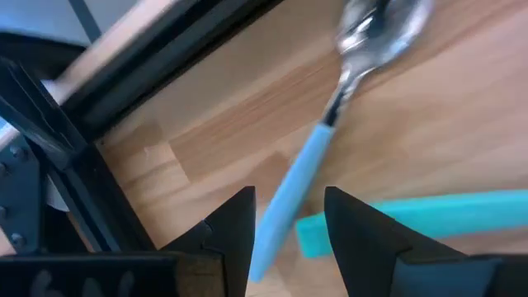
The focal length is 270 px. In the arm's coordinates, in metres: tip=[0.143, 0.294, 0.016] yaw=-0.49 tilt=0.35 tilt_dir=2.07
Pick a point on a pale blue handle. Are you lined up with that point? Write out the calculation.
Pale blue handle: at (275, 223)
Where the gripper would land: (300, 183)
Offset right in the image ≈ -0.013 m
Offset up in the image ≈ -0.020 m
Image right, in the arm's axes = (cos(yaw), sin(yaw)) = (cos(-0.49), sin(-0.49)) = (0.882, -0.471)
Image up, in the arm's axes = (-sin(yaw), cos(yaw)) = (0.471, 0.882)
Move = offset right × image right + offset up × image up = -0.013 × (0.882, -0.471) + (-0.020) × (0.471, 0.882) = (-0.021, -0.012) m
New position = tip + move = (0.143, 0.294) + (-0.021, -0.012) = (0.122, 0.282) m
Distance to move = √((-0.021)² + (-0.012)²) = 0.024 m
Lined up (within 0.02 m)? 0.024 ≥ 0.02, so no
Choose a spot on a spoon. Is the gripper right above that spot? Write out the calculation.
Spoon: at (382, 24)
Where the gripper would land: (300, 183)
Offset right in the image ≈ 0.033 m
Offset up in the image ≈ 0.071 m
Image right, in the arm's axes = (cos(yaw), sin(yaw)) = (cos(-0.49), sin(-0.49)) = (0.882, -0.471)
Image up, in the arm's axes = (-sin(yaw), cos(yaw)) = (0.471, 0.882)
Move = offset right × image right + offset up × image up = 0.033 × (0.882, -0.471) + 0.071 × (0.471, 0.882) = (0.063, 0.047) m
New position = tip + move = (0.143, 0.294) + (0.063, 0.047) = (0.206, 0.341) m
Distance to move = √(0.063² + 0.047²) = 0.079 m
Lined up (within 0.02 m)? 0.079 ≥ 0.02, so no
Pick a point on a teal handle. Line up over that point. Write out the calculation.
Teal handle: at (454, 214)
Where the gripper would land: (300, 183)
Offset right in the image ≈ 0.066 m
Offset up in the image ≈ -0.008 m
Image right, in the arm's axes = (cos(yaw), sin(yaw)) = (cos(-0.49), sin(-0.49)) = (0.882, -0.471)
Image up, in the arm's axes = (-sin(yaw), cos(yaw)) = (0.471, 0.882)
Move = offset right × image right + offset up × image up = 0.066 × (0.882, -0.471) + (-0.008) × (0.471, 0.882) = (0.054, -0.038) m
New position = tip + move = (0.143, 0.294) + (0.054, -0.038) = (0.197, 0.256) m
Distance to move = √(0.054² + (-0.038)²) = 0.066 m
Lined up before moving (within 0.02 m)? 0.066 ≥ 0.02, so no
